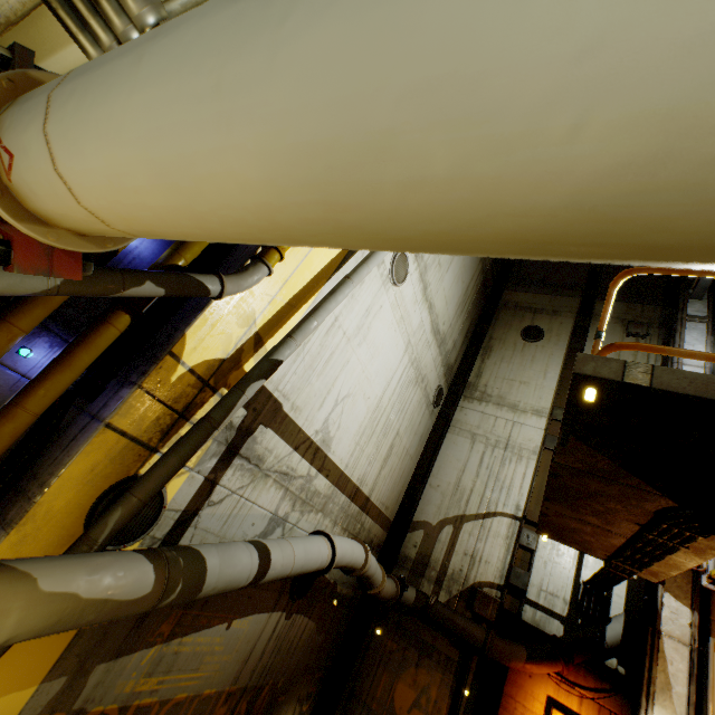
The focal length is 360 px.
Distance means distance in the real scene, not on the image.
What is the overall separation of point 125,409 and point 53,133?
338cm

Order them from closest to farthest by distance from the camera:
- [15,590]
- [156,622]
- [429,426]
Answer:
[15,590] < [156,622] < [429,426]

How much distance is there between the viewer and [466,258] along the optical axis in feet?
39.3

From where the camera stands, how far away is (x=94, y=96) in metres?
0.84

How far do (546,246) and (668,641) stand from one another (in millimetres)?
9203

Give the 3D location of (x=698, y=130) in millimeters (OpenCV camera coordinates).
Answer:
(323, -215, 338)

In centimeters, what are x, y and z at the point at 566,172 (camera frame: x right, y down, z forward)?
(24, -21, 41)

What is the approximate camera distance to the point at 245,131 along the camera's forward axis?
609 mm

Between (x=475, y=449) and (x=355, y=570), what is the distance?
659cm

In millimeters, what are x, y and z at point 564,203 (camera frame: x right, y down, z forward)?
(258, -191, 445)

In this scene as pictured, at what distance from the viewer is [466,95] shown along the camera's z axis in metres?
0.41

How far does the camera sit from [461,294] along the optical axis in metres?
12.4

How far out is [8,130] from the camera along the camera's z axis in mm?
1163

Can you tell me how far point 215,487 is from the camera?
16.2 feet

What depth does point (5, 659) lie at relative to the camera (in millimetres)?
3277

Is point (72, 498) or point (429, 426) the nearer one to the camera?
point (72, 498)

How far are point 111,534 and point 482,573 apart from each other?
9.57 meters

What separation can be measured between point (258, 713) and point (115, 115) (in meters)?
9.82

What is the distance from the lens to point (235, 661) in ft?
19.9

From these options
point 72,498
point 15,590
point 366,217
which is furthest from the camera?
point 72,498

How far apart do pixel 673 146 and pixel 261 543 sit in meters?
5.02

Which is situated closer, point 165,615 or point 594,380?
point 594,380

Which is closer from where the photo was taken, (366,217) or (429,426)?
(366,217)
